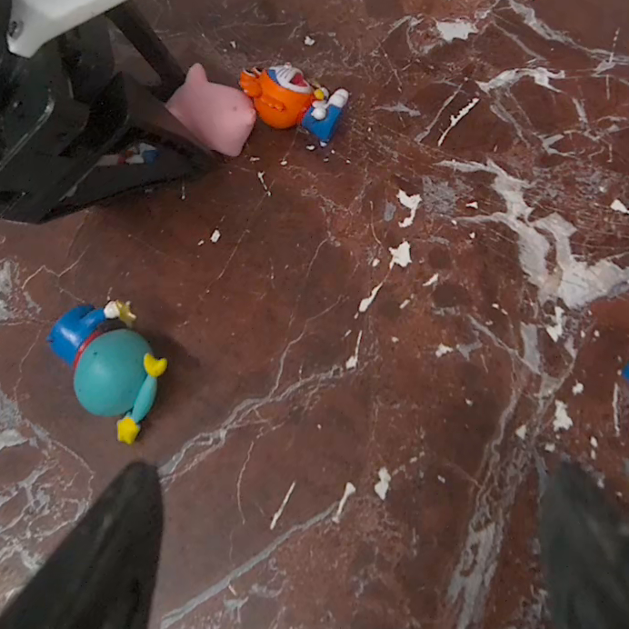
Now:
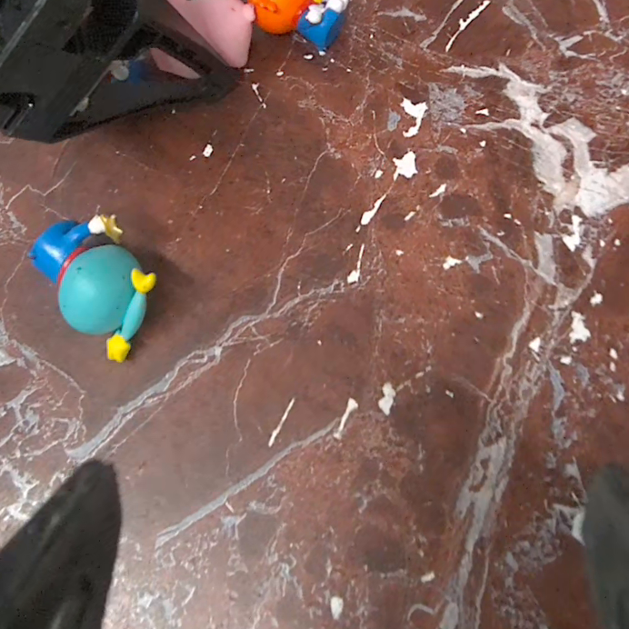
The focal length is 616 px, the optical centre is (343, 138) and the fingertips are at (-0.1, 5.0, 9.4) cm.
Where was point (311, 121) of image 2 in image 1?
[312, 209]
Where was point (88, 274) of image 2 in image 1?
[103, 359]
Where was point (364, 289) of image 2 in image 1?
[362, 374]
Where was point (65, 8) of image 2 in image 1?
[65, 121]
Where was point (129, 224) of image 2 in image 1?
[141, 307]
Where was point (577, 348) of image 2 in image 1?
[560, 436]
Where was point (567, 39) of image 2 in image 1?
[550, 137]
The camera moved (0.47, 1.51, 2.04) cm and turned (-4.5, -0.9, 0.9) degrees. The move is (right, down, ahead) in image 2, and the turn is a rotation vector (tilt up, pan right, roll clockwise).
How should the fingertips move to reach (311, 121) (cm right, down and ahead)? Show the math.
Same point in image 1: (312, 209)
Lens distortion: small, but non-square pixels can throw off triangulation
Estimated depth ~ 26.0 cm
Right of the camera = (x - centre x) * depth / focal length = (311 - 343) * 26.0 / 616 = -1.4 cm
Down from the camera = (y - centre y) * depth / focal length = (121 - 138) * 26.0 / 616 = -0.7 cm
From the fingertips = (right, down, depth) - fingertips = (-1.4, -0.7, 26.0) - (-0.1, 5.0, 9.4) = (-1.3, -5.7, 16.6) cm
Between the fingers? no
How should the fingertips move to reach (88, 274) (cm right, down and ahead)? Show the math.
Same point in image 1: (103, 359)
Lens distortion: small
Without the rotation = (103, 359) rotated by (4.5, 0.9, -0.9) degrees = (123, 308)
Disparity in x = 123 - 88 = 35 px
Pixels from centre = 123 - 343 = -220 px
Depth = (focal length * move right - pixels from centre * move ahead) / disparity = (616 * 0.47 - (-220) * 2.04) / 35 = (289.52 - (-448.8)) / 35 = 738.32 / 35 = 21.1 cm
Right of the camera ~ -8.7 cm
Down from the camera ~ 4.4 cm
From the fingertips = (right, down, depth) - fingertips = (-8.7, 4.4, 21.1) - (-0.1, 5.0, 9.4) = (-8.6, -0.6, 11.7) cm
Between the fingers? no
